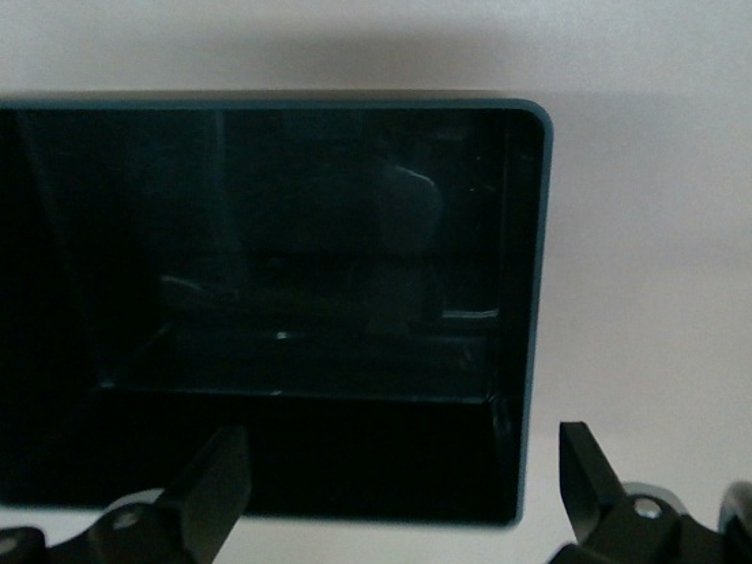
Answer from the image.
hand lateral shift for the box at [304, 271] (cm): left 8
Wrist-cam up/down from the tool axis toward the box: up
